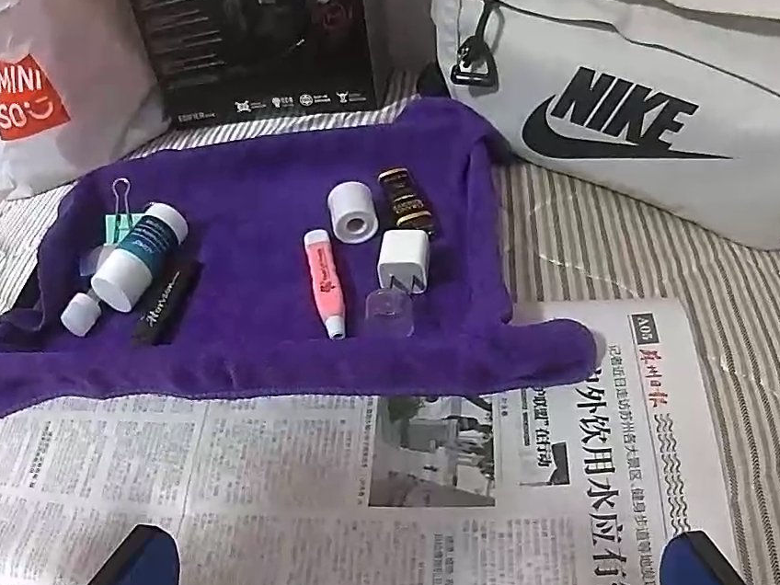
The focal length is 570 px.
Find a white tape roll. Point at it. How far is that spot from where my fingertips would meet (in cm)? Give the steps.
Where the fingertips would meet: at (426, 526), depth ≈ 12.9 cm
White tape roll: at (353, 210), depth ≈ 34.7 cm
Forward = object depth − fingertip depth = 34.7 − 12.9 = 21.8 cm
Right of the fingertips ≈ -4.4 cm
Down from the fingertips ≈ -13.8 cm
Distance = √(forward² + right² + down²) = √(21.8² + (-4.4)² + (-13.8)²) = 26.2 cm
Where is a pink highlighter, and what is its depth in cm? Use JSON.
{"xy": [326, 286], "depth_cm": 33.0}
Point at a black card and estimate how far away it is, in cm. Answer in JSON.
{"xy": [166, 302], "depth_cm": 33.7}
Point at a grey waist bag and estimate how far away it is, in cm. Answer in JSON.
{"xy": [675, 75], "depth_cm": 29.4}
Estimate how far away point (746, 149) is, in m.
0.294
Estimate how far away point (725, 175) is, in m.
0.314
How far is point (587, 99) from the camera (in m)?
0.331
